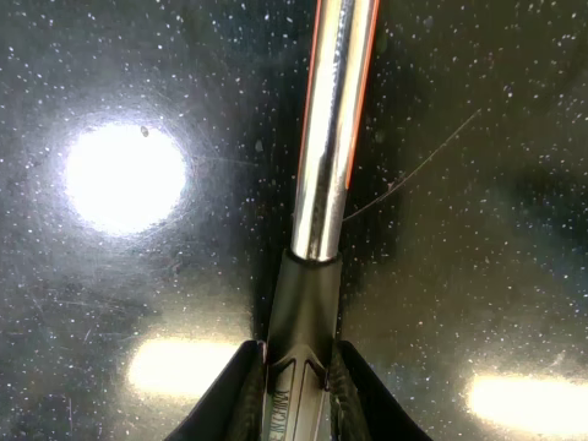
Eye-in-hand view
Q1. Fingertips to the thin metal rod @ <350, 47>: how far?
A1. Approximately 2.7 in.

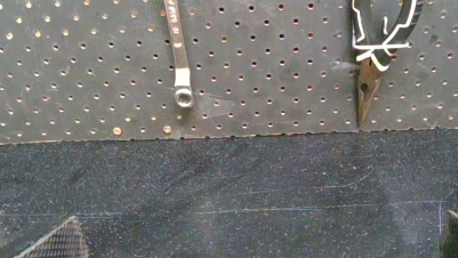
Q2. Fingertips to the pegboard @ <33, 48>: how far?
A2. Approximately 12.8 in.

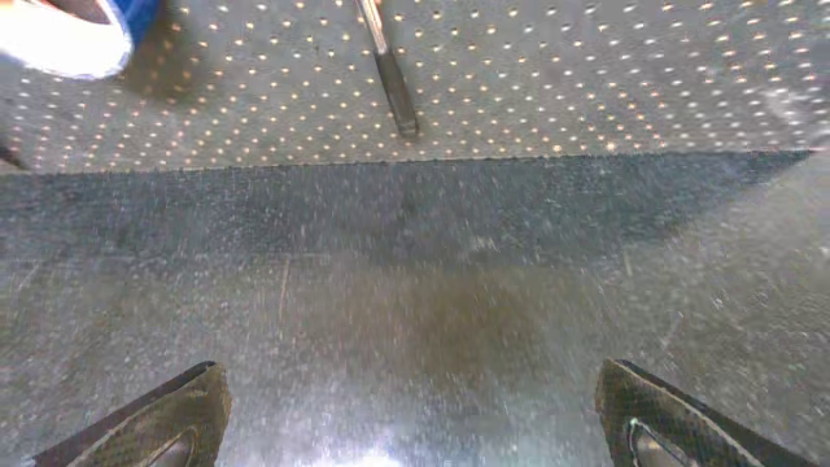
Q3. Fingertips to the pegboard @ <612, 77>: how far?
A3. Approximately 12.5 in.

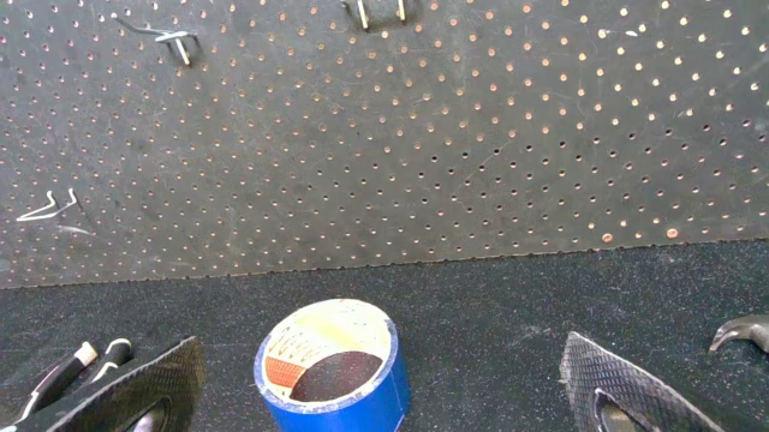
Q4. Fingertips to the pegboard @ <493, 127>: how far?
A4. Approximately 10.0 in.

